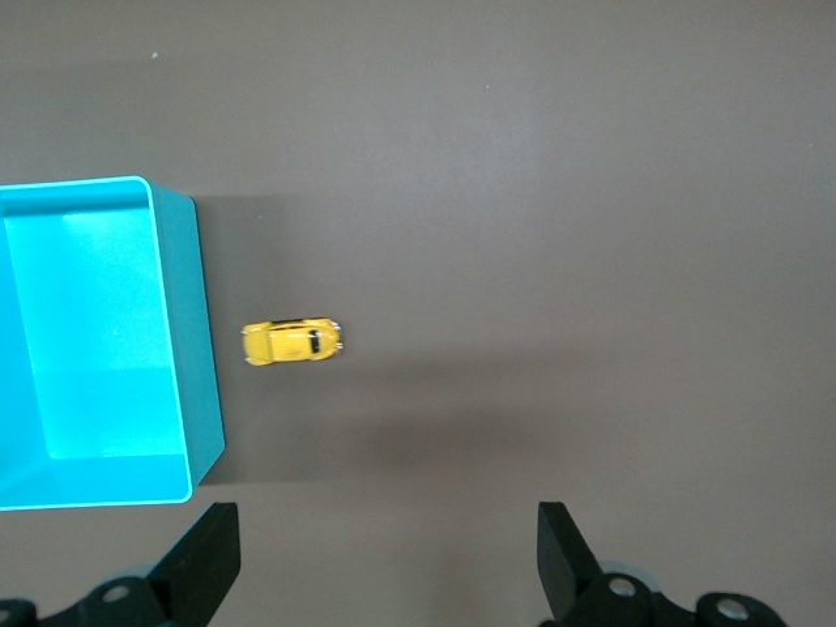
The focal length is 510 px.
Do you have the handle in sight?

No

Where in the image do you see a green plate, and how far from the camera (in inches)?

Not in this picture

Where in the image can you see the yellow beetle car?

<293, 341>

